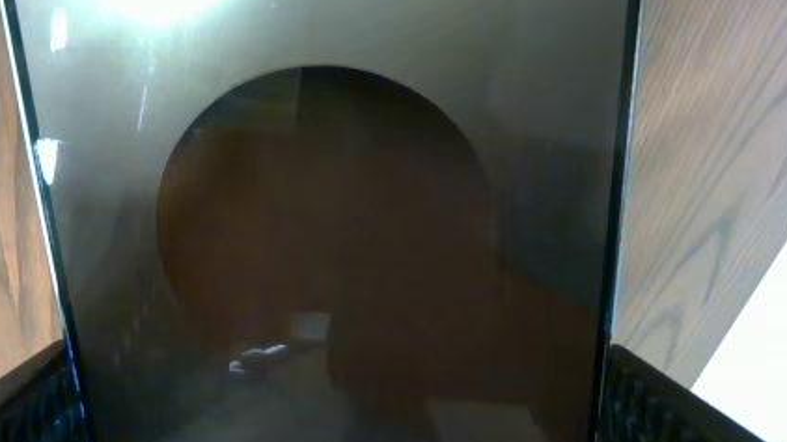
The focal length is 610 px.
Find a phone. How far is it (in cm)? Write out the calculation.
Position in the image: (321, 6)
Endpoints: (32, 163), (625, 163)
Size in the image = 625 - 32 = 593 px
Physical size: about 7.7 cm
Depth = focal length * physical size / size in the image = 610 * 7.7 / 593 = 7.9 cm
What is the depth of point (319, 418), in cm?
9.0
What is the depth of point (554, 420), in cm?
8.8
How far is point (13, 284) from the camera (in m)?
0.227
